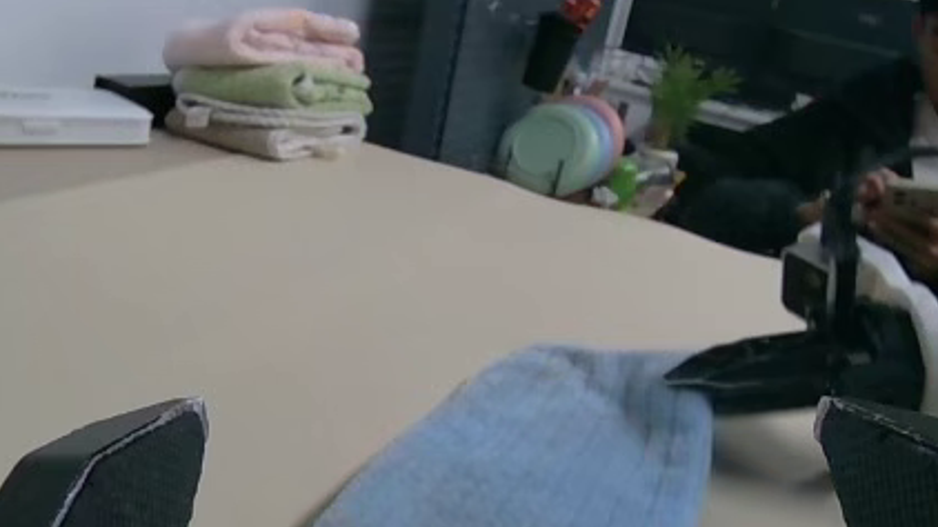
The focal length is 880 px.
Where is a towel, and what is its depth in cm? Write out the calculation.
Pixel: (310, 87)
Edge pixels: (174, 78), (367, 92)
Size in pixels = √((367 − 174)² + (92 − 78)²) = 194 px
Real size ≈ 18.4 cm
Depth = focal length × real size / size in pixels = 880 × 18.4 / 194 = 83.5 cm
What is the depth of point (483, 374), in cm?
41.2
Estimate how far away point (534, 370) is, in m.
0.43
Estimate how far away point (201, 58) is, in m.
0.77
